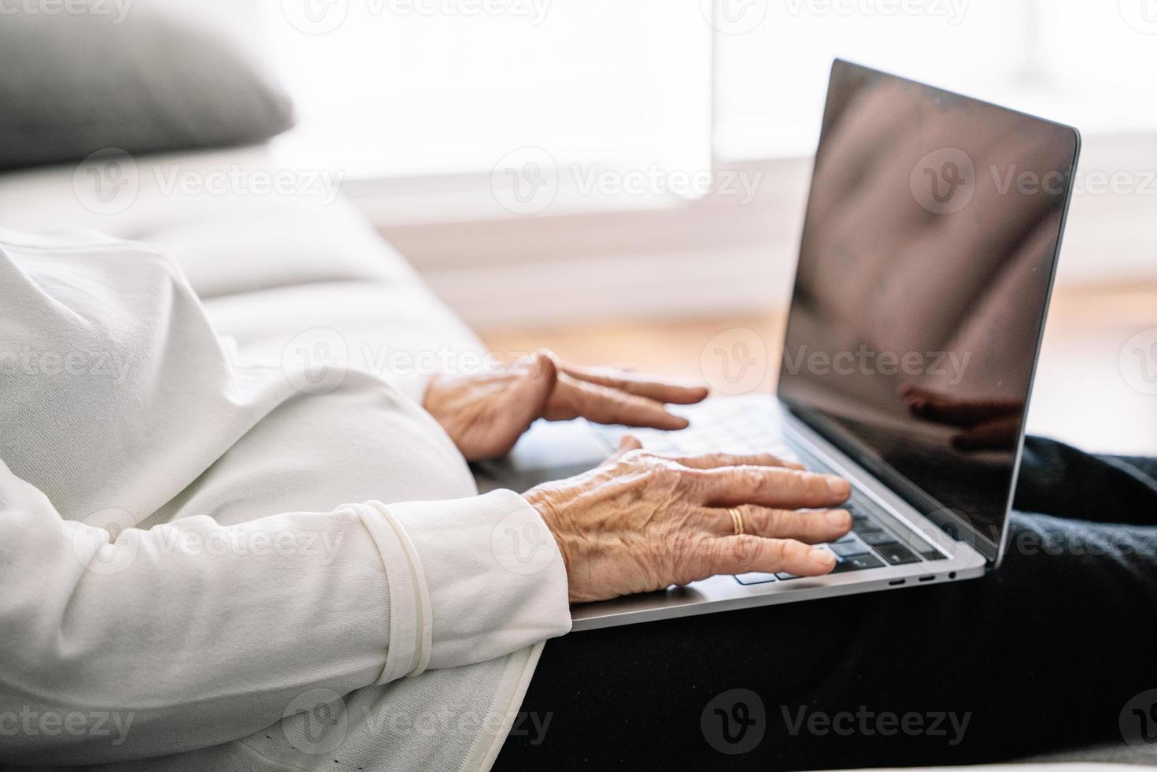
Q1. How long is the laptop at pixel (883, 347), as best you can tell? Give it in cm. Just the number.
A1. 30.1

